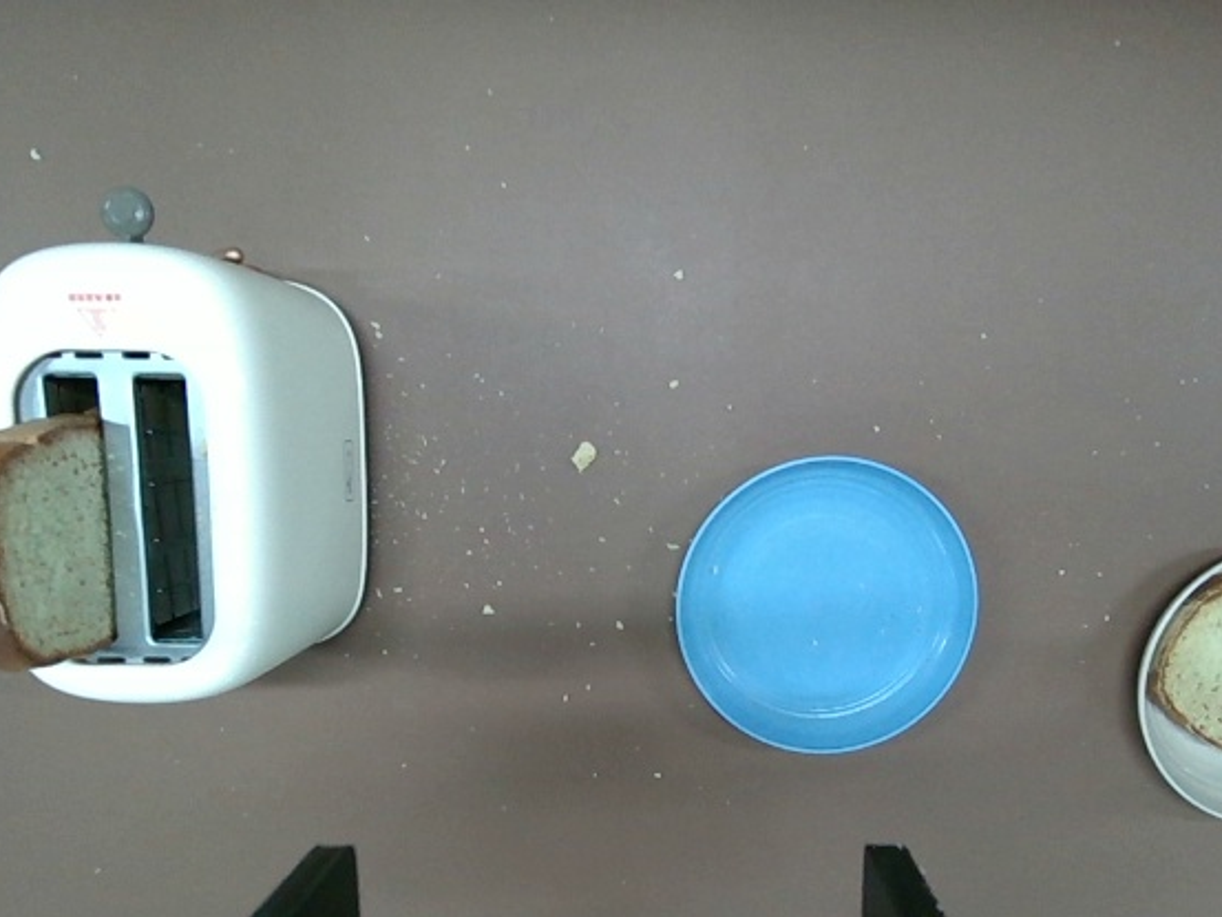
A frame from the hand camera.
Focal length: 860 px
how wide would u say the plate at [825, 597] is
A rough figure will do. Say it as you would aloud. one hundred ninety-eight millimetres
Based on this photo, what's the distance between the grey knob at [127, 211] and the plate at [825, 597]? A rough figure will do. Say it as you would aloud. four hundred forty-eight millimetres
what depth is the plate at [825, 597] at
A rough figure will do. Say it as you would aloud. five hundred seventy-eight millimetres
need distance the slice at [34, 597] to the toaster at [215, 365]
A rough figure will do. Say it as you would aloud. one hundred twenty-six millimetres
